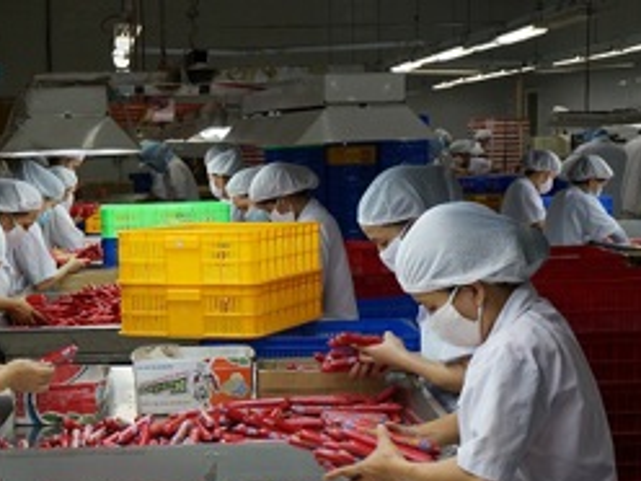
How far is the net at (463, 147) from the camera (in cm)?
1080.0
